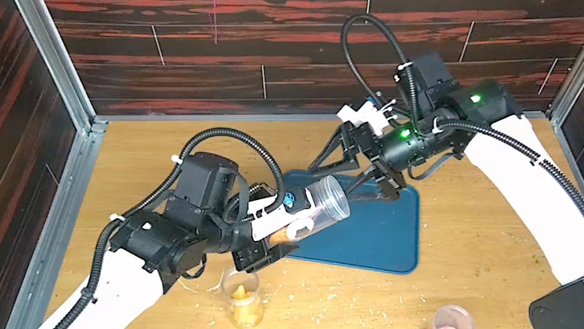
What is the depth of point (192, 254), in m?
0.547
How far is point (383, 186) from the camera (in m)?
0.682
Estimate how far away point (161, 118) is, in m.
1.238
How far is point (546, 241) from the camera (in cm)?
51.6
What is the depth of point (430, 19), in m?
1.021
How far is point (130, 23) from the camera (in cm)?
102.8
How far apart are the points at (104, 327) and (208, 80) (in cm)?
75.7
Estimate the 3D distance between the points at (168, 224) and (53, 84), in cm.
75.9
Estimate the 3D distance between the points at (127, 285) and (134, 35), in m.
0.723
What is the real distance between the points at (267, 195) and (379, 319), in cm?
37.0
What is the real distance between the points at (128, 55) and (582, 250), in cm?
95.7
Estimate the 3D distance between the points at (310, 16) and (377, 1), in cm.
13.9
